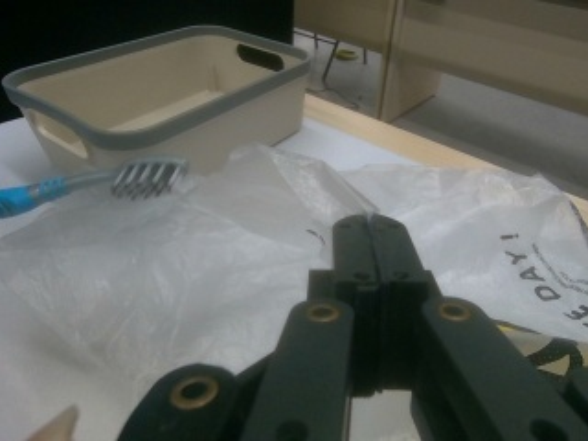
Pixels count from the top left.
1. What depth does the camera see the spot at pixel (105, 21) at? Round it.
0.9 metres
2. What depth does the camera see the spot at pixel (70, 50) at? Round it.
0.8 metres
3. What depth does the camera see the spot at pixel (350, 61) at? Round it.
2.6 metres
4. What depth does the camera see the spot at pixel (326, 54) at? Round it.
2.7 metres
